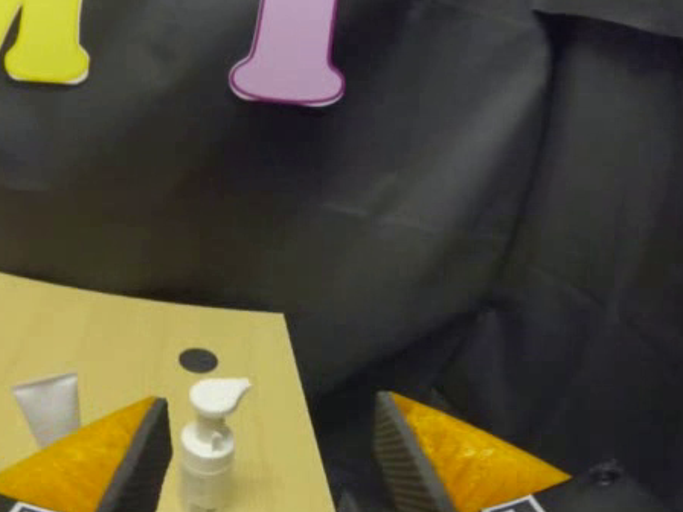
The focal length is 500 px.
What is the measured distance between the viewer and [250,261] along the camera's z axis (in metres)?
0.788

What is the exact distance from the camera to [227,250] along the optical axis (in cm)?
77.0

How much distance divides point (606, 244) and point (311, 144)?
0.497 m

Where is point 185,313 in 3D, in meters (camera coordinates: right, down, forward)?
(-0.247, 0.106, 0.772)

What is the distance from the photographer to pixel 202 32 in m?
0.597

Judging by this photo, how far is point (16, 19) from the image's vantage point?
1.770 ft

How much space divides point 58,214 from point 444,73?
25.89 inches

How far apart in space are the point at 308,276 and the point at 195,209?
223mm

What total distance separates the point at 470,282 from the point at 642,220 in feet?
1.143

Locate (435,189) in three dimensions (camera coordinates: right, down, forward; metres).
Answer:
(0.156, -0.121, 0.805)

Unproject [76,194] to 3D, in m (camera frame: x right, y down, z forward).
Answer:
(-0.393, -0.103, 0.672)

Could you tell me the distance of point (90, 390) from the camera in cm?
55.8

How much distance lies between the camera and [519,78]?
776mm

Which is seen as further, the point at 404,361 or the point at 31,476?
the point at 404,361

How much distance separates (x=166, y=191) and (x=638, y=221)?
0.719 metres

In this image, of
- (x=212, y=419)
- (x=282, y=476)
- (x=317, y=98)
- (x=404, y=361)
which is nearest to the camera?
(x=212, y=419)

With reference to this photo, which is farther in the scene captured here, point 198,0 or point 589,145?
point 589,145

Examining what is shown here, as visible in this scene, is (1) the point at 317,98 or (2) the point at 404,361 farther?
(2) the point at 404,361

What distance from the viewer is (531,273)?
847mm

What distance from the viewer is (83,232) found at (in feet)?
2.325

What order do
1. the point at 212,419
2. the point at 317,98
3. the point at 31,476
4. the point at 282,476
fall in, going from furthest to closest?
the point at 317,98
the point at 282,476
the point at 212,419
the point at 31,476

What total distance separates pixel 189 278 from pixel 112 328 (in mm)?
159

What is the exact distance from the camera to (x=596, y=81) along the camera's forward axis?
72.1cm
